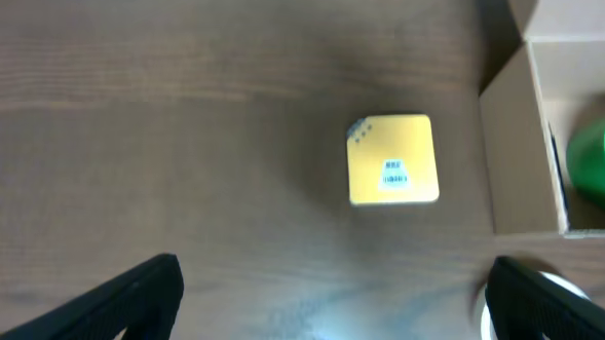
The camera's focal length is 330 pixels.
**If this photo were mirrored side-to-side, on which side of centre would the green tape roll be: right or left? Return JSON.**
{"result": "left"}

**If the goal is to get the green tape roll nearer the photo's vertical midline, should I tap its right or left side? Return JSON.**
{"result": "right"}

